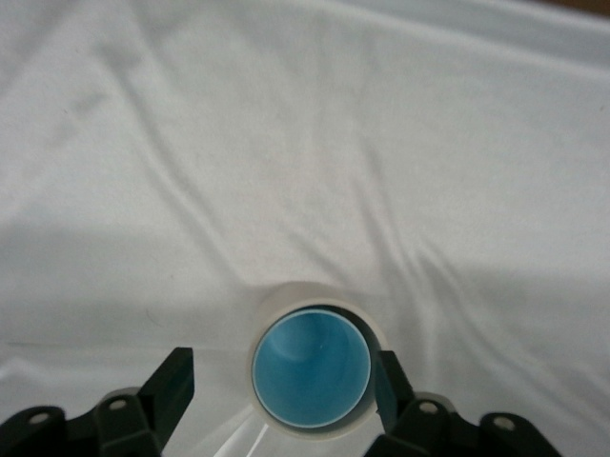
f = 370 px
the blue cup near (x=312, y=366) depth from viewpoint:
30.3 cm
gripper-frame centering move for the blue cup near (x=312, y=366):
right by 1.3 cm, down by 5.9 cm
